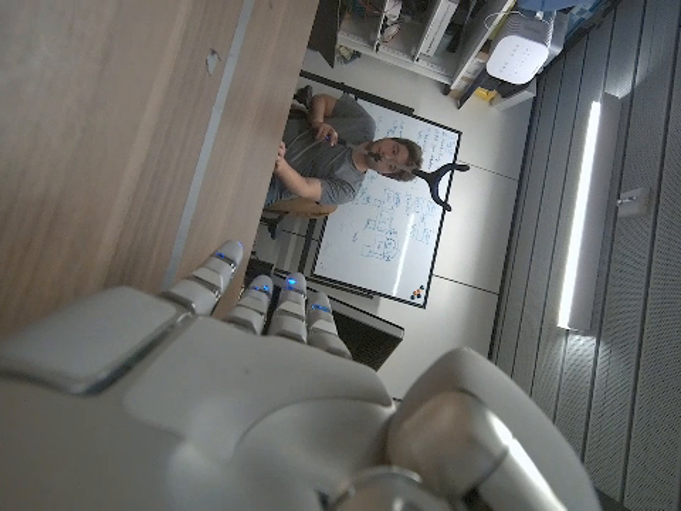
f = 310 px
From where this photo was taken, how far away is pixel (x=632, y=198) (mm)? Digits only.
1501

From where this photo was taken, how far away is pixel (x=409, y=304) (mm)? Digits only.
2031

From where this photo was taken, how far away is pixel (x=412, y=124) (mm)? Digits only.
2209

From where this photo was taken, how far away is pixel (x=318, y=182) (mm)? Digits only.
1428

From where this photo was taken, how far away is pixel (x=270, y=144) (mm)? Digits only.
456

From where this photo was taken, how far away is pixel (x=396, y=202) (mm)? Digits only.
2098

